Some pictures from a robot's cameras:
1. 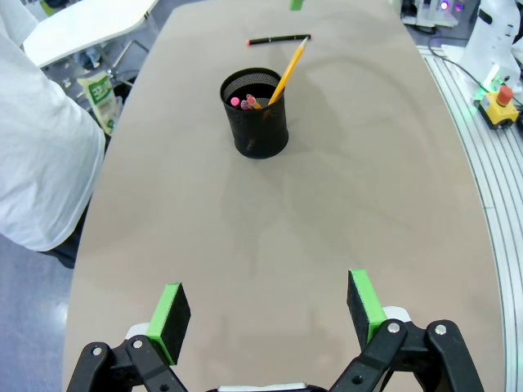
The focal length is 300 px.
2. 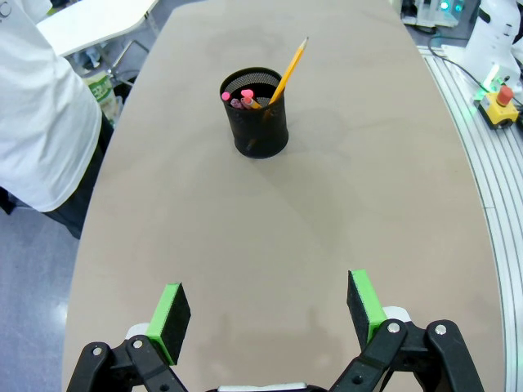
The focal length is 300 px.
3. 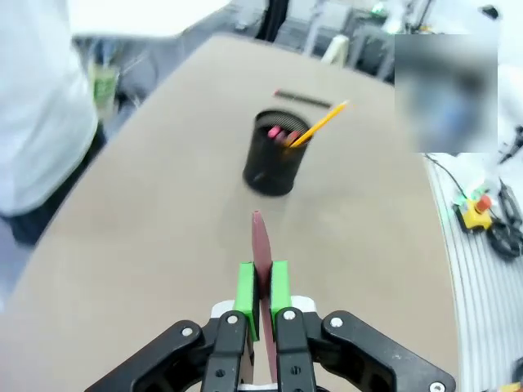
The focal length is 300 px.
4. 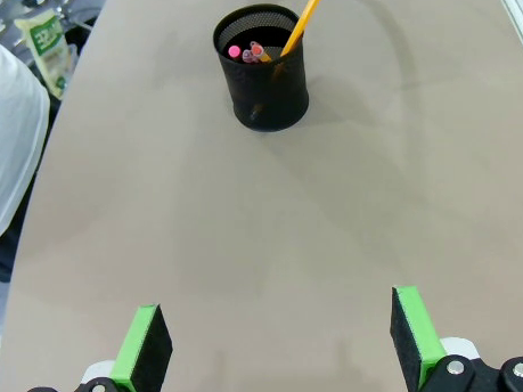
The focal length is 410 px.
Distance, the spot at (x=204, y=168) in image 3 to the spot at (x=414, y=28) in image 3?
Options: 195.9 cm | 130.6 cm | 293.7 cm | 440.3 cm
293.7 cm
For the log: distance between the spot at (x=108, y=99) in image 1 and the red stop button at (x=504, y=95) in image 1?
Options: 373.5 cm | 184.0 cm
184.0 cm
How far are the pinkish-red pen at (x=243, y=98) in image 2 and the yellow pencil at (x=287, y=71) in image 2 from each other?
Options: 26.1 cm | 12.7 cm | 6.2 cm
6.2 cm
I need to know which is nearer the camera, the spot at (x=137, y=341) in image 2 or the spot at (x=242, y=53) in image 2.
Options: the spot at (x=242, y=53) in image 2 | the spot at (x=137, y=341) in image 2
the spot at (x=137, y=341) in image 2
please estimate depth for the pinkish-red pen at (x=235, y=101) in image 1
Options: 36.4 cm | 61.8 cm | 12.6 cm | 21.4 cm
36.4 cm
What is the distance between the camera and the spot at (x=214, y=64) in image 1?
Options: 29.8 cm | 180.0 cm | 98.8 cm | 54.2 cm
54.2 cm
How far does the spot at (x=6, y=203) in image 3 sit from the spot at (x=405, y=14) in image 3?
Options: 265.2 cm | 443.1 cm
265.2 cm
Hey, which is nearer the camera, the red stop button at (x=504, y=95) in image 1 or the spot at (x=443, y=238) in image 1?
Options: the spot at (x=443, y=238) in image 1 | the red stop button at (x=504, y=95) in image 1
the spot at (x=443, y=238) in image 1
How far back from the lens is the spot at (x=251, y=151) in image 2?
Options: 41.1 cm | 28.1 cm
41.1 cm
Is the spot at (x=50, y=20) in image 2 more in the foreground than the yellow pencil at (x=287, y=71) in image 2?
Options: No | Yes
No
